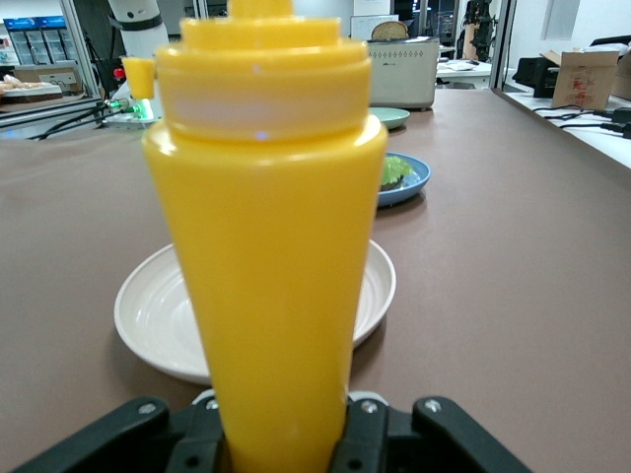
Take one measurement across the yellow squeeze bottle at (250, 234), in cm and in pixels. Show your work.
Actual size ≈ 4.0 cm
Opposite edges: (167, 222), (365, 251)
Size in pixels = √((365 - 167)² + (251 - 222)²) = 200 px
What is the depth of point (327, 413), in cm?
9.6
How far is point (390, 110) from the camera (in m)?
0.903
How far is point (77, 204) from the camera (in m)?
0.502
